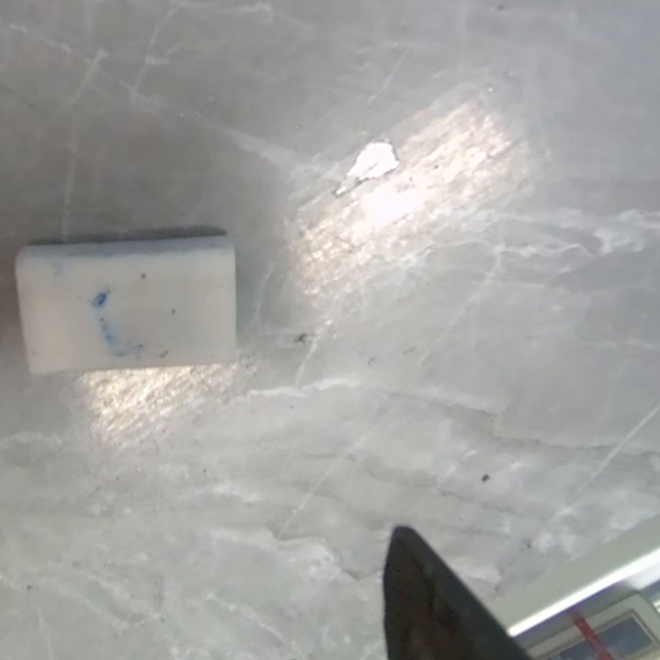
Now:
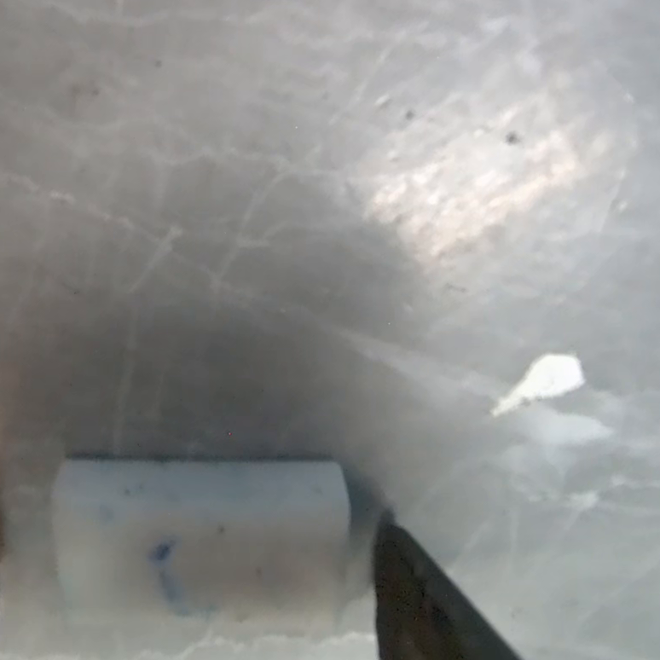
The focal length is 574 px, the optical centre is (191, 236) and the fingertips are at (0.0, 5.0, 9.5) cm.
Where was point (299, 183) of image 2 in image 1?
[187, 14]
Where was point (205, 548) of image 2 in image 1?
[133, 293]
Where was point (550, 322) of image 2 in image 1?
[368, 117]
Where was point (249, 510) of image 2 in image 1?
[162, 259]
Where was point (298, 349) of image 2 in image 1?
[195, 146]
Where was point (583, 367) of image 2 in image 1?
[395, 152]
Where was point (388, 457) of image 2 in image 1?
[267, 232]
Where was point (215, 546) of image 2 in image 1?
[140, 291]
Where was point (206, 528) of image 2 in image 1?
[132, 276]
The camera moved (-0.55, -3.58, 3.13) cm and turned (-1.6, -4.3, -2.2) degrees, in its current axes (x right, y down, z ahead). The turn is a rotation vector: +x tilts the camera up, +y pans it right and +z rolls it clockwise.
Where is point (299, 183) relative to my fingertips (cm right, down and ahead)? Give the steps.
Match in image 1: (187, 14)
Lens distortion: small, but non-square pixels can throw off triangulation
Depth by eye ≈ 7.6 cm
Right of the camera = (x − centre x) × depth / focal length = (299 − 191) × 7.6 / 574 = 1.4 cm
Down from the camera = (y − centre y) × depth / focal length = (183 − 236) × 7.6 / 574 = -0.7 cm
From the fingertips = (right, down, depth) − fingertips = (1.4, -0.7, 7.6) − (0.0, 5.0, 9.5) = (1.4, -5.7, -1.9) cm
Between the fingers? no
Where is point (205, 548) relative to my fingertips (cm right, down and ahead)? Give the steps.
Match in image 1: (133, 293)
Lens distortion: small
With the camera's turn undone = (133, 293) rotated by (1.6, 4.3, 2.2) degrees = (175, 275)
Disparity in y = 275 − 548 = -273 px
Pixels from centre = 275 − 236 = 39 px
Depth = (focal length × move down − pixels from centre × move ahead) / disparity = (574 × (-3.58) − 39 × 3.13) / (-273) = (-2054.92 − 122.07) / (-273) = -2176.99 / (-273) = 8.0 cm
Right of the camera ≈ 0.2 cm
Down from the camera ≈ 4.1 cm
From the fingertips = (right, down, depth) − fingertips = (0.2, 4.1, 8.0) − (0.0, 5.0, 9.5) = (0.2, -0.9, -1.5) cm
Between the fingers? maybe
